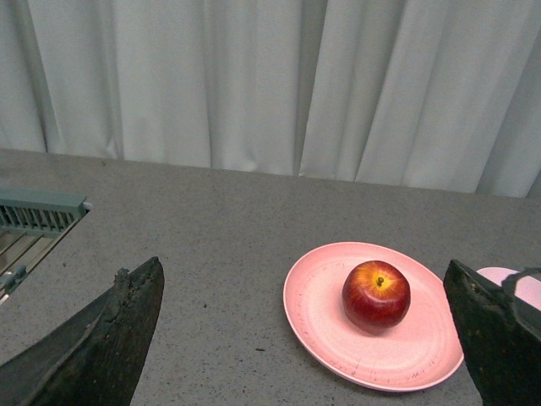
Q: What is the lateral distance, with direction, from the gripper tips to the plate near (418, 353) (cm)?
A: 16.5 right
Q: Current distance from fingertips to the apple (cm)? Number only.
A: 31.1
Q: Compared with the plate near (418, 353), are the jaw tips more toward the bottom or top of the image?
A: Top
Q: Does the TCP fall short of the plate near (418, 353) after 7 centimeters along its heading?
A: Yep
